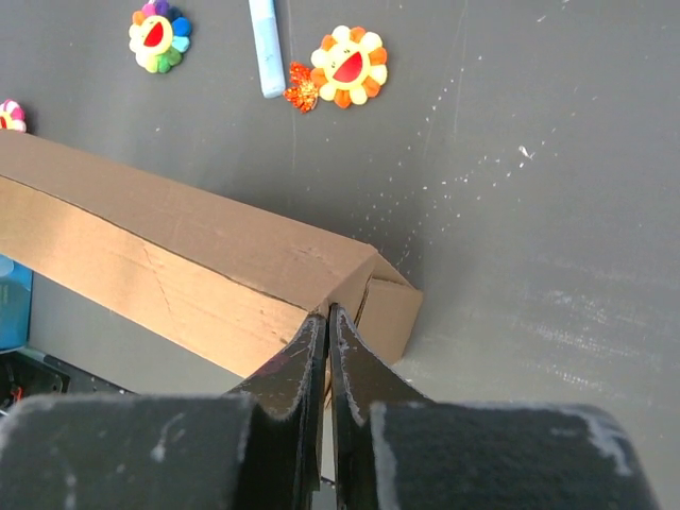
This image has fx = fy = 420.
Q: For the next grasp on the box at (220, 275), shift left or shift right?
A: Left.
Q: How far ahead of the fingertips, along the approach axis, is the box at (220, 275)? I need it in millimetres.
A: 20 millimetres.
